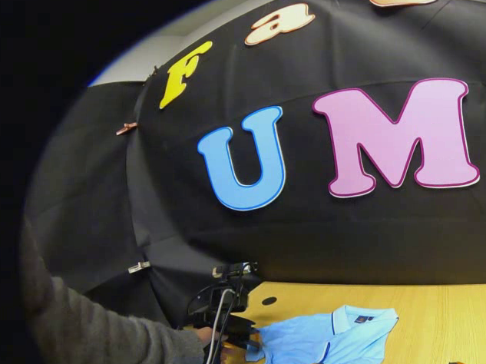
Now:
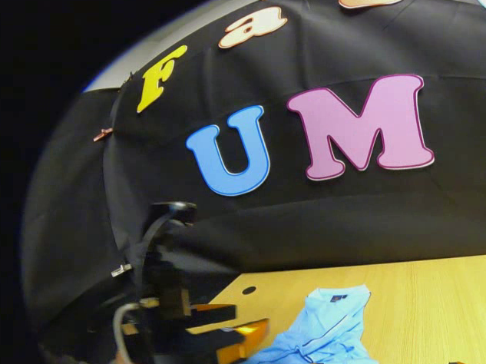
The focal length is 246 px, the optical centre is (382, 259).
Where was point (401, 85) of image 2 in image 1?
[444, 90]
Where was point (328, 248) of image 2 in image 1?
[355, 265]
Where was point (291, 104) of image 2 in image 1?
[317, 105]
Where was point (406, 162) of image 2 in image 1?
[448, 180]
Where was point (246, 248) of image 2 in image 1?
[266, 261]
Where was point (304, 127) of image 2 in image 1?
[330, 133]
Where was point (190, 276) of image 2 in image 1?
[208, 281]
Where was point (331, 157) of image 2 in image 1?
[360, 170]
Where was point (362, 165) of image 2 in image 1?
[396, 181]
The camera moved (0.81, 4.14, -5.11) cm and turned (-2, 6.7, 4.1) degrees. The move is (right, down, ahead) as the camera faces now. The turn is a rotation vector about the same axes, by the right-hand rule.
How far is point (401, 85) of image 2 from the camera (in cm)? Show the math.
Same point in image 1: (444, 90)
Lens distortion: too large to triangulate
Estimated depth ≈ 45.4 cm
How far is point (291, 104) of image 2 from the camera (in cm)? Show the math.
Same point in image 1: (317, 105)
Lens distortion: too large to triangulate
Estimated depth ≈ 48.0 cm
